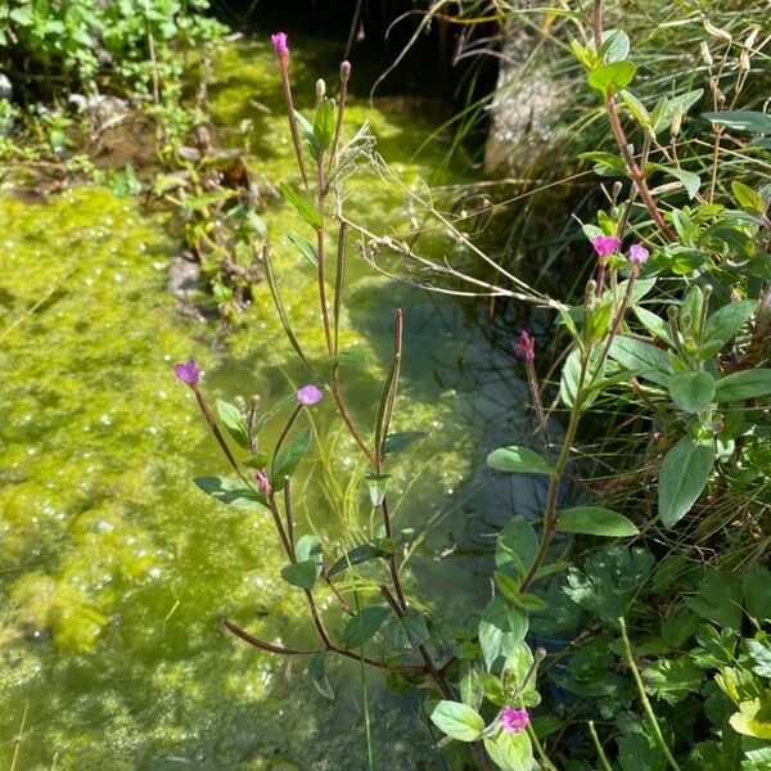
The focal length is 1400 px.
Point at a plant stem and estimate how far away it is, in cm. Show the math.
Position in the image: (557, 477)
Endpoints: (526, 590), (590, 346)
Size in the image = √((590 - 526)² + (590 - 346)²) = 252 px
Actual size ≈ 14.2 cm
Depth = focal length · actual size / size in the image = 1400 · 14.2 / 252 = 78.9 cm
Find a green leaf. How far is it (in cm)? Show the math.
Position in the image: (682, 478)
Endpoints: (664, 526), (698, 442)
Size in the image = √((698 - 664)² + (526 - 442)²) = 91 px
Actual size ≈ 4.9 cm
Depth = focal length · actual size / size in the image = 1400 · 4.9 / 91 = 75.4 cm
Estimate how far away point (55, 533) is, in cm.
115.0
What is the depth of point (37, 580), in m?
1.109
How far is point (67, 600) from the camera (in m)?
1.096
